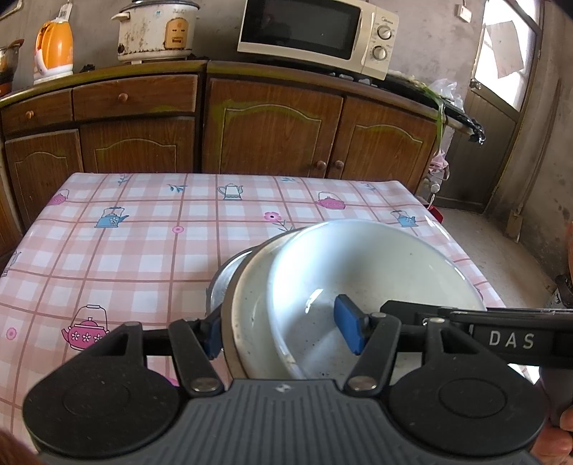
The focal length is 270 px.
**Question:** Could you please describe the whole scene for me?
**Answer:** This is a kitchen with a table covered by a pink checked cloth, and a black gripper is at a stack of bowls on it. Behind the table are dark wooden cabinets with a microwave, a white pot and an orange and white kettle on top. A bare grey wall and a bright window are visible in the background.

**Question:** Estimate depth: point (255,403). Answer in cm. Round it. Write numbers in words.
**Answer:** five centimetres

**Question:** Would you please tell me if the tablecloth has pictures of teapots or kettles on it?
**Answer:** Yes, the tablecloth is printed with small teapots and kettles.

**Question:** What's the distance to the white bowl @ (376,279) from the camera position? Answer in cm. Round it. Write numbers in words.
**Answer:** seventeen centimetres

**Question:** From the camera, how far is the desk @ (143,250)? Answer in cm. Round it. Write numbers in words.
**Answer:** thirty-six centimetres

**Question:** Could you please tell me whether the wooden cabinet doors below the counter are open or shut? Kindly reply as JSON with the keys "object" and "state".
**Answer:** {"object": "wooden cabinet doors", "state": "shut"}

